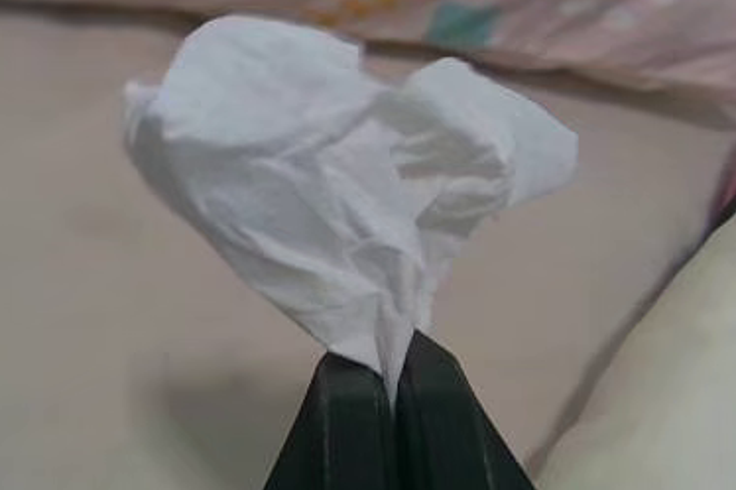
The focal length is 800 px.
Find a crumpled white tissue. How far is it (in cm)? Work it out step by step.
Location: (343, 189)
Edge pixels: (195, 29), (460, 250)
Size in pixels = √((460 - 195)² + (250 - 29)²) = 345 px
Actual size ≈ 4.6 cm
Depth = focal length × actual size / size in pixels = 800 × 4.6 / 345 = 10.7 cm
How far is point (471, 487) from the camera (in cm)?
7.3
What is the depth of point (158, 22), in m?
0.404
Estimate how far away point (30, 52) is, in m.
0.374
